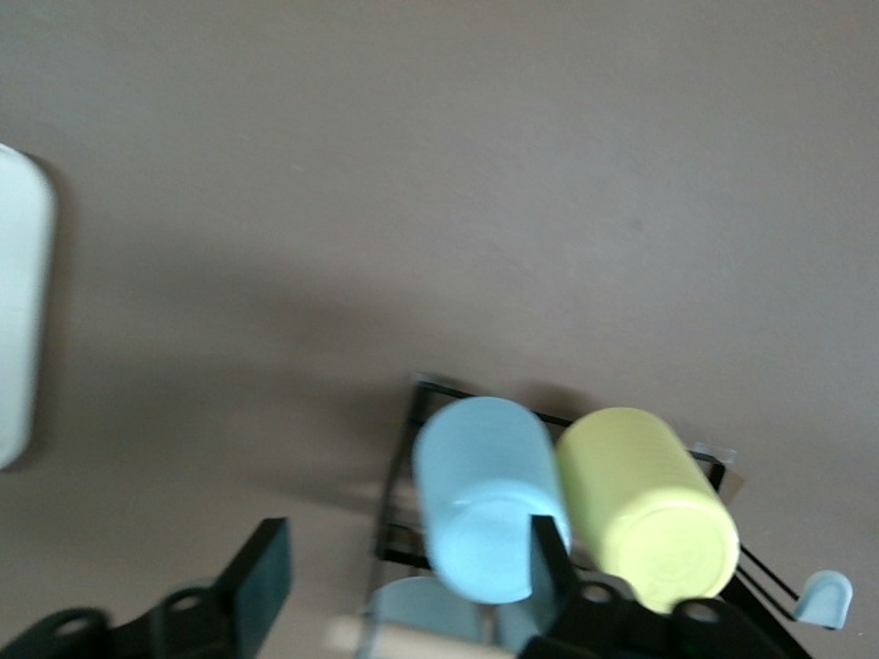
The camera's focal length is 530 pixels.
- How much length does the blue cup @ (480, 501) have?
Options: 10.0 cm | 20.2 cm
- 10.0 cm
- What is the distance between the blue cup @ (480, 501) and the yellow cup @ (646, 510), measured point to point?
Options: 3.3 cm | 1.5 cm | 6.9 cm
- 6.9 cm
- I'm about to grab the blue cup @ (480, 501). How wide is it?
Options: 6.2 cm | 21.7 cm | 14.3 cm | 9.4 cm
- 6.2 cm
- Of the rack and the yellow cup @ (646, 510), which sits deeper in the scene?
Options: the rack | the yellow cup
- the rack
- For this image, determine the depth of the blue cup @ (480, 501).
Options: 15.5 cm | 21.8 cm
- 21.8 cm
